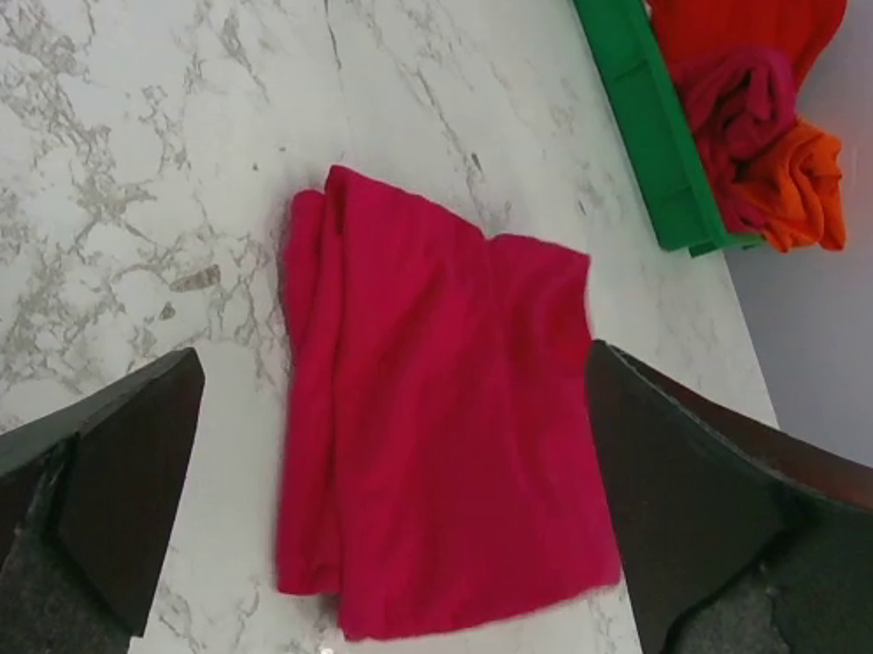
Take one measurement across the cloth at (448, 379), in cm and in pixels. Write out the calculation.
True size: about 20.2 cm
Opposite edges: (448, 211), (448, 630)
Size in pixels = 630 - 211 = 419 px
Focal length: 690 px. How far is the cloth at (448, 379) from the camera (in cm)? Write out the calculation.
Depth = focal length * true size / size in pixels = 690 * 20.2 / 419 = 33.3 cm
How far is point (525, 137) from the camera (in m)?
0.528
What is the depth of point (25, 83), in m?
0.274
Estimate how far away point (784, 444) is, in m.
0.093
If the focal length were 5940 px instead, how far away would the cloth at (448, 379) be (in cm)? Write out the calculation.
Depth = focal length * true size / size in pixels = 5940 * 20.2 / 419 = 286.4 cm
